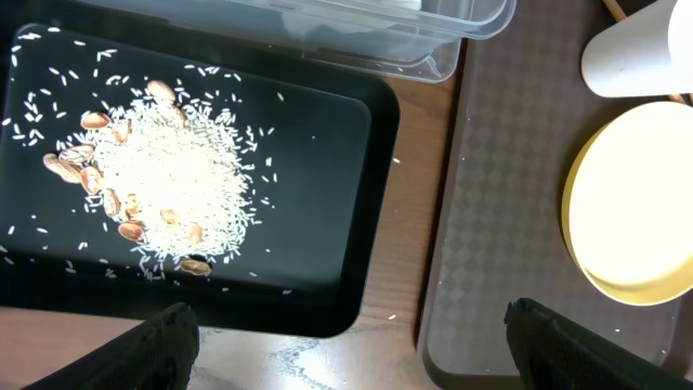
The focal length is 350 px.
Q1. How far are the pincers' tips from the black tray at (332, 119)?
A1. It's 7.9 in.

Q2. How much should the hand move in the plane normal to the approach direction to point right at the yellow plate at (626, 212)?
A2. The gripper should go 10.3 in right and 3.4 in down.

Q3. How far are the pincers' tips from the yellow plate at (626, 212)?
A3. It's 13.9 in.

